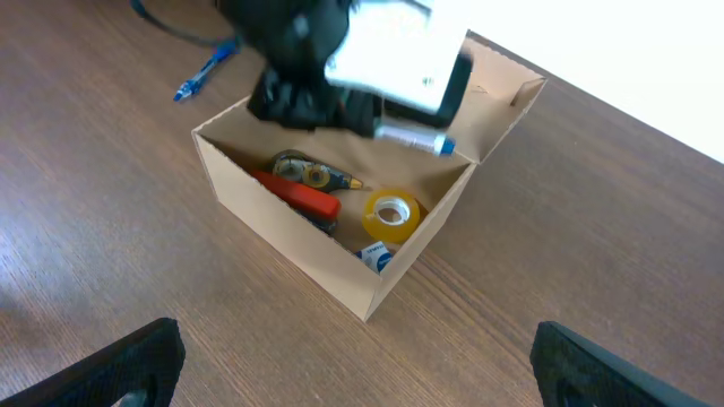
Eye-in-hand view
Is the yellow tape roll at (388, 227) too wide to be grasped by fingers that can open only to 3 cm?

yep

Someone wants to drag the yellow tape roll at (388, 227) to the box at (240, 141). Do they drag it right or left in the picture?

left

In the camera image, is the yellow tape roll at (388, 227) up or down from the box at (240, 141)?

down

